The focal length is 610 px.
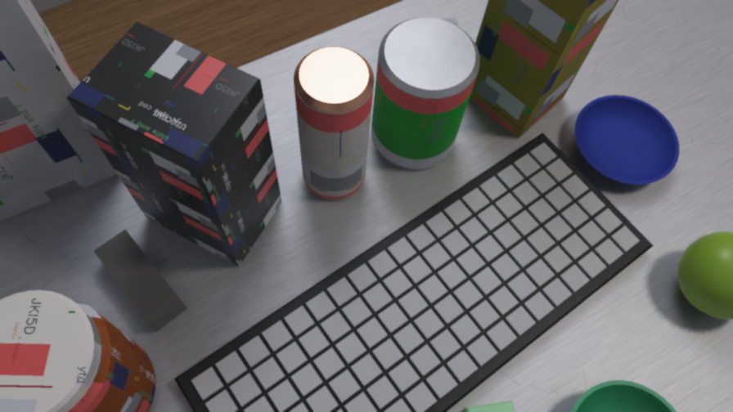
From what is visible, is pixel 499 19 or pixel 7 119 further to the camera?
pixel 499 19

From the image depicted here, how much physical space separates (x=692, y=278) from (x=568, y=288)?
0.290 ft

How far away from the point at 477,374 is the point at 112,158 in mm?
291

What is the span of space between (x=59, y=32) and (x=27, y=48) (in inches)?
50.19

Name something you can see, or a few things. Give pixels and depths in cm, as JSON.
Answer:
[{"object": "block", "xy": [140, 280], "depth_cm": 44.7}, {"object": "can", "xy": [334, 119], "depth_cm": 39.7}, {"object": "box", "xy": [184, 139], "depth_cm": 33.5}]

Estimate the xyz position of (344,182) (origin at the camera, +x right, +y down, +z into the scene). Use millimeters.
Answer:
(-18, -18, 479)

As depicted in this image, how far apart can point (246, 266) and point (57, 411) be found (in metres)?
0.186

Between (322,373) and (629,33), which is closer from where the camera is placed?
(322,373)

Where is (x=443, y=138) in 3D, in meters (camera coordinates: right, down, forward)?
(0.061, -0.054, 0.484)

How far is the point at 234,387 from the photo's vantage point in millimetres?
421

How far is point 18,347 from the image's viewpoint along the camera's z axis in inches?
12.76

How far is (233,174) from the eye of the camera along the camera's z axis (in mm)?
383

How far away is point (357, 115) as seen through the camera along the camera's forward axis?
403 millimetres

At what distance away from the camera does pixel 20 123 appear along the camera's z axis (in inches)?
16.12

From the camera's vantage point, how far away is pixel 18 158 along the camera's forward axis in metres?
0.436

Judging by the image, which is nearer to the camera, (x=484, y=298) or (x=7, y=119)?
(x=7, y=119)

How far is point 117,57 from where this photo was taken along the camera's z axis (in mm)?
357

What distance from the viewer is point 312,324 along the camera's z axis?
44.5 centimetres
